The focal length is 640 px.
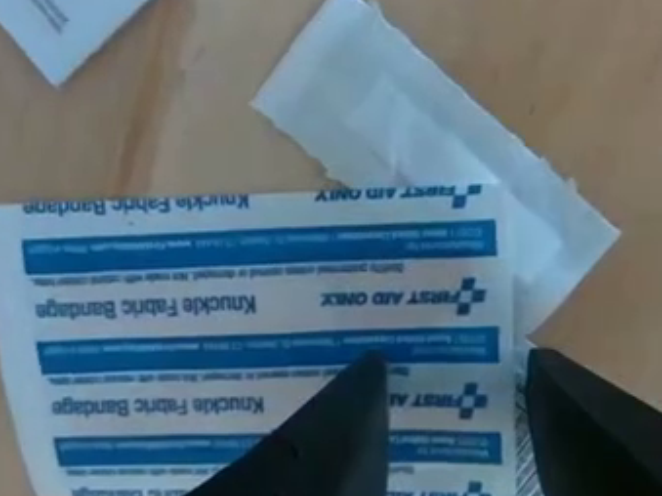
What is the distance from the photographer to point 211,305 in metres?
0.112

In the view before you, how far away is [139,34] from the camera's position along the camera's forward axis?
4.22 inches

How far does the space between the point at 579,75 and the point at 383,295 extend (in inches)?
1.89

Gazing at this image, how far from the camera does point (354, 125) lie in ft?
0.342

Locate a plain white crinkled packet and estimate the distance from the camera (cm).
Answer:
[426, 131], 10.3 cm

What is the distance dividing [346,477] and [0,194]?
8.2cm

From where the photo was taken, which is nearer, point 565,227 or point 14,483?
point 565,227

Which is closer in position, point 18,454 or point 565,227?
point 565,227

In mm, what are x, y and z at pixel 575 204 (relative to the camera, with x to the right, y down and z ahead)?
(40, -7, 101)

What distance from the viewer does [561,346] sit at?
10.5 centimetres

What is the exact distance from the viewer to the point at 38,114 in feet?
0.366

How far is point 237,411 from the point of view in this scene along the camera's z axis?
11.5 cm

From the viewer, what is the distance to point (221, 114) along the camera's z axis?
0.352ft

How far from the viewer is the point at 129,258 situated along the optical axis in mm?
113

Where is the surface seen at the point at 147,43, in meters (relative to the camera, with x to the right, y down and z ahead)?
(-0.029, -0.032, 0.107)

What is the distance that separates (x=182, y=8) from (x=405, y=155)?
0.042 m

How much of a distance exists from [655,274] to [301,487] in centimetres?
7.2
